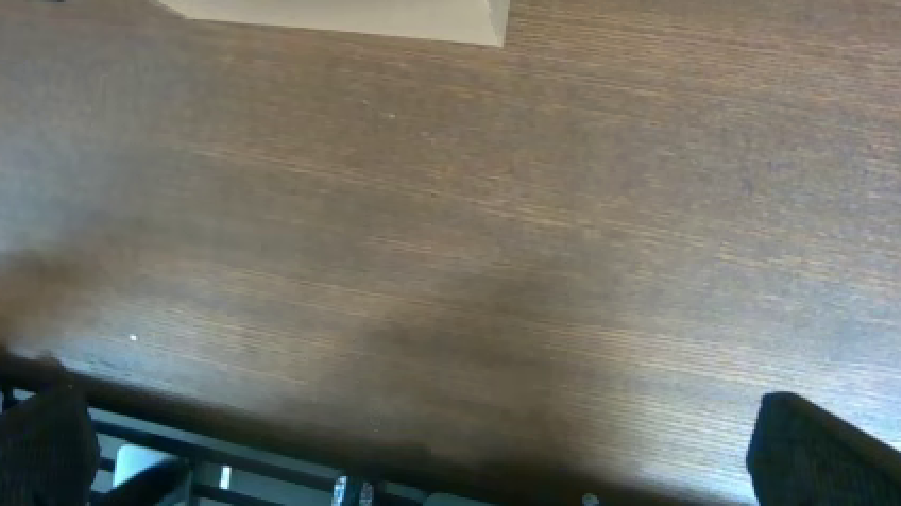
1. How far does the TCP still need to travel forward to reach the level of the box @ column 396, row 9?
25.5 centimetres
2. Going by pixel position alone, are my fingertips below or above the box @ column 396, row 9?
below
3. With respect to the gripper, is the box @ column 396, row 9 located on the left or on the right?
left
